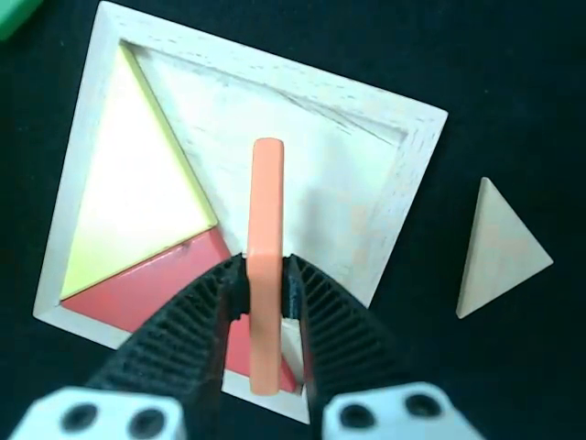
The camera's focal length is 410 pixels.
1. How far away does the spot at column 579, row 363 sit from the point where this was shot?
15.0 cm
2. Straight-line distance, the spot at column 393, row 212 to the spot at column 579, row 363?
8.8 cm
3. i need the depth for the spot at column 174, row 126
15.2 cm
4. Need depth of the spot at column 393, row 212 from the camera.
14.6 cm
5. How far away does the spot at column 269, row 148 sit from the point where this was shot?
13.0 cm
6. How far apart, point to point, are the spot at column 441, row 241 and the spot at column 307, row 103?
6.8 cm
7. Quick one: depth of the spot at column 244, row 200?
15.3 cm
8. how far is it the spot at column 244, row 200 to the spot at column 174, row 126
3.7 cm
